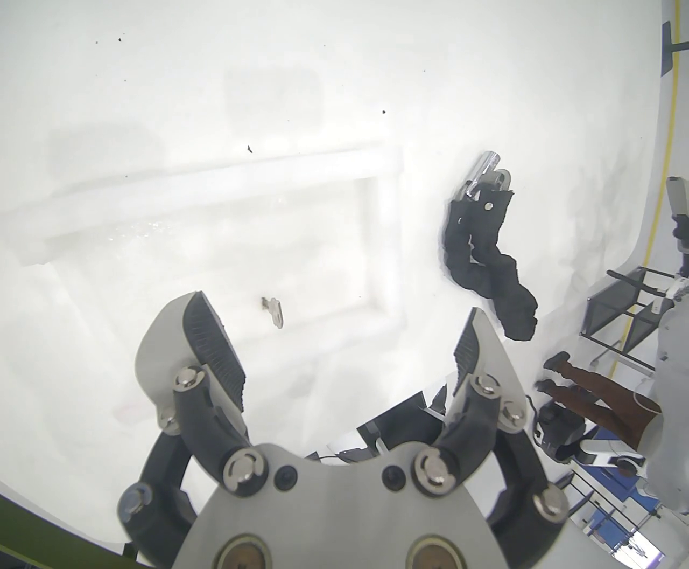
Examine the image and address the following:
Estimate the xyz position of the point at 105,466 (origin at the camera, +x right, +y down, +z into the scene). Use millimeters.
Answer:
(-238, 175, 241)

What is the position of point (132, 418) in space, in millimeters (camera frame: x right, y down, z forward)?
(-196, 117, 232)

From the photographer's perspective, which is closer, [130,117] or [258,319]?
[130,117]

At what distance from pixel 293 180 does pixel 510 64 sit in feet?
0.864

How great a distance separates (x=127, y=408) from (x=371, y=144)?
1.066 feet

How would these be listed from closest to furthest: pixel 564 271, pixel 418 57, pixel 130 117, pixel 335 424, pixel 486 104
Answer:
pixel 130 117, pixel 418 57, pixel 486 104, pixel 335 424, pixel 564 271

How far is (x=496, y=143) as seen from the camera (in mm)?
266

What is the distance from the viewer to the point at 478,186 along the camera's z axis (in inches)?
10.10

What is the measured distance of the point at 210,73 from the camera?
0.548 feet

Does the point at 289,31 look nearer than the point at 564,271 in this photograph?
Yes

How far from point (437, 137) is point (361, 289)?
16.4cm

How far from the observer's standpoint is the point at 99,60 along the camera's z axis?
143 mm

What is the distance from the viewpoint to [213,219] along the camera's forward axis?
19.1 cm

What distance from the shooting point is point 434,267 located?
0.980ft

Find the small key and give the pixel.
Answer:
(274, 311)

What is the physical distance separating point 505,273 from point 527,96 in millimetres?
194

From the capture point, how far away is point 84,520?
0.256 meters

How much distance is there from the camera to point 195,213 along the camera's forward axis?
0.186 metres
